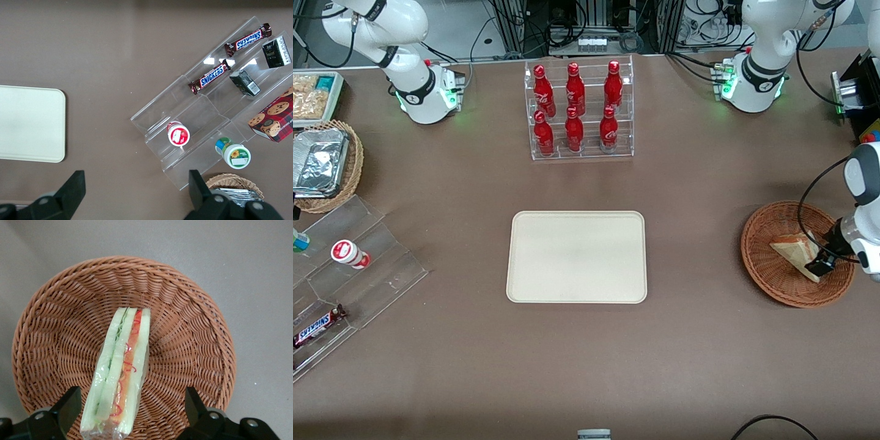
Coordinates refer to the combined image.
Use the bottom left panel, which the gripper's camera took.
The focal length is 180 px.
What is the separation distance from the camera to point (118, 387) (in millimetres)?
177

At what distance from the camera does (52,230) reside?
0.251 meters

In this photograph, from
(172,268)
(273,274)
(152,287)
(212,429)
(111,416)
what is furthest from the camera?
(273,274)

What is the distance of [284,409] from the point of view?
0.293m

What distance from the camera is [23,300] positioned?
0.888 ft

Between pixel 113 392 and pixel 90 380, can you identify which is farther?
pixel 90 380

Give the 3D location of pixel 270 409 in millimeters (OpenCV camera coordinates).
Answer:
(205, 127, 294)

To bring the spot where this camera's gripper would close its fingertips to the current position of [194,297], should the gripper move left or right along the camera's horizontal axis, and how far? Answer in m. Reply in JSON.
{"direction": "right", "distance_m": 0.067}

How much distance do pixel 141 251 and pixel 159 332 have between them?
11.8cm

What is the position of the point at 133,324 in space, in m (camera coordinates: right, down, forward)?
(-0.017, -0.009, 0.218)

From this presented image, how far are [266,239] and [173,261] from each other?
0.432ft

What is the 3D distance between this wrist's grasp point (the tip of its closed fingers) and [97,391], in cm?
4.0

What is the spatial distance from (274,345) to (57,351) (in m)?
0.338

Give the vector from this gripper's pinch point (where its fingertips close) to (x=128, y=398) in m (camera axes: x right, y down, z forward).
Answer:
(-0.006, 0.013, 0.011)

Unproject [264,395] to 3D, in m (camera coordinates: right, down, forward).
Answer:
(0.192, 0.104, 0.290)

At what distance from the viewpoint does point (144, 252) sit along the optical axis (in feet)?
0.832

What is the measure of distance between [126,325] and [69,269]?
3.69 inches

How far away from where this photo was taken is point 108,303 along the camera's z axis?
0.257m

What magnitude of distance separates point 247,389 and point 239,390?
0.013m

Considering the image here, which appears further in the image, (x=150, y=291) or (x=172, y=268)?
(x=150, y=291)

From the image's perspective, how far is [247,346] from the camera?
27.5 cm

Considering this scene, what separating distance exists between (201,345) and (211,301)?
71 mm

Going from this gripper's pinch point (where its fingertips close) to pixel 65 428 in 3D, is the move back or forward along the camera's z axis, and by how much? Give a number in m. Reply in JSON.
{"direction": "back", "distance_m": 0.043}

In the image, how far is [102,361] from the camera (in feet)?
0.637

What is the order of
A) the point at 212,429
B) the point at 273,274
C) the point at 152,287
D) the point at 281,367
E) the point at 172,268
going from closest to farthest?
the point at 212,429 → the point at 172,268 → the point at 152,287 → the point at 273,274 → the point at 281,367

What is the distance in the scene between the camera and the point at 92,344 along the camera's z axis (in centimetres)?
26.8

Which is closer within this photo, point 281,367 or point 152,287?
point 152,287
